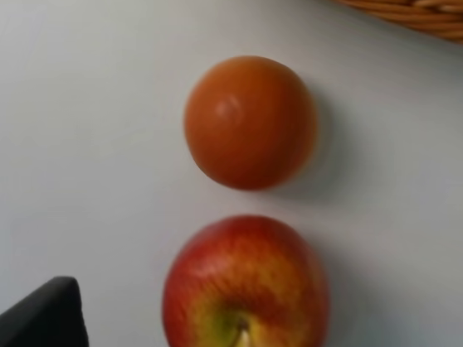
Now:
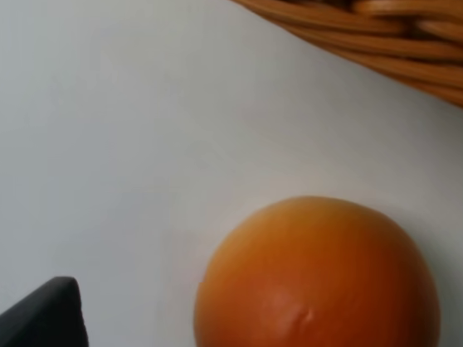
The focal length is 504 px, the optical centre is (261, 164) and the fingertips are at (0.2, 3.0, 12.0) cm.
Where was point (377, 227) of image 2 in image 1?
[278, 68]
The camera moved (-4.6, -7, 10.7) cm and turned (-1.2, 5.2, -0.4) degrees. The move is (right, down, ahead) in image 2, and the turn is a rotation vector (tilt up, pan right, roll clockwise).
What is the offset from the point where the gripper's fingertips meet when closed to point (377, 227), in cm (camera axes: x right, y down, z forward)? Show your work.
In image 1: (278, 68)
Lens distortion: small
Without the rotation = (278, 68) rotated by (1.2, -5.2, 0.4) degrees = (233, 57)
Shift in y = 57 - 227 = -170 px
Pixels from centre = 57 - 164 = -107 px
Depth = (focal length * move down - pixels from centre * move ahead) / shift = (504 * (-7) - (-107) * 10.7) / (-170) = (-3528 - (-1144.9)) / (-170) = -2383.1 / (-170) = 14.0 cm
Right of the camera = (x - centre x) * depth / focal length = (377 - 261) * 14.0 / 504 = 3.2 cm
Down from the camera = (y - centre y) * depth / focal length = (227 - 164) * 14.0 / 504 = 1.8 cm
From the fingertips = (right, down, depth) - fingertips = (3.2, 1.8, 14.0) - (0.2, 3.0, 12.0) = (3.0, -1.2, 2.0) cm
Between the fingers? no
